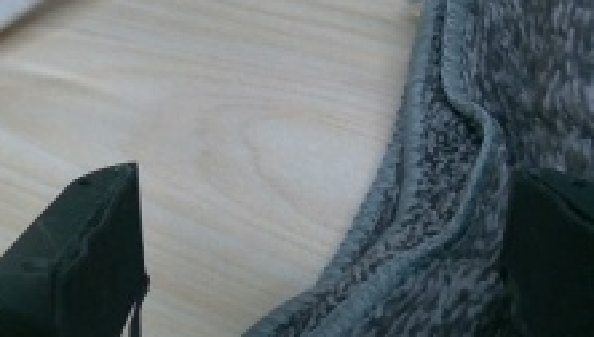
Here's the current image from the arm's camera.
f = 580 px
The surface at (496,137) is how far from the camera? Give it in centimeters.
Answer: Approx. 13.7 centimeters
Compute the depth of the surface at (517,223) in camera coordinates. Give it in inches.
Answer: Approx. 3.7 inches
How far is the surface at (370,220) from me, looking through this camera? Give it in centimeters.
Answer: Approx. 14.0 centimeters
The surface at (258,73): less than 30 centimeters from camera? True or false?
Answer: True
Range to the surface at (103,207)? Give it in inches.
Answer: Approx. 3.2 inches
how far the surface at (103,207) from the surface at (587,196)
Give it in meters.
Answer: Approx. 0.069 meters
